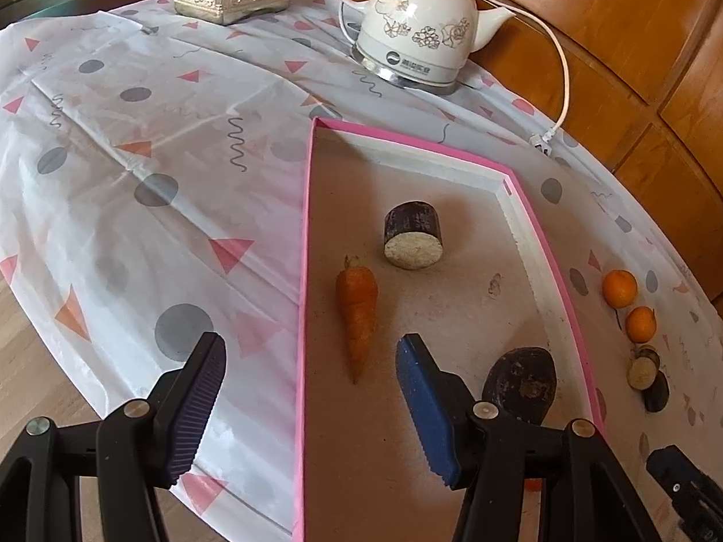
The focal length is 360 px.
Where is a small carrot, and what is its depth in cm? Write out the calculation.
Pixel: (357, 314)
Edge pixels: (355, 265), (363, 370)
Span in pixels = √((363 - 355)² + (370 - 265)²) = 105 px
Real span ≈ 5.5 cm
Distance = focal length · real span / span in pixels = 360 · 5.5 / 105 = 18.9 cm
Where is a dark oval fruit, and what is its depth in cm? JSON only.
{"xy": [523, 378], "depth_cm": 15.8}
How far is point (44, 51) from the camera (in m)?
0.32
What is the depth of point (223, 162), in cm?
24.8
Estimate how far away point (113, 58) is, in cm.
32.6
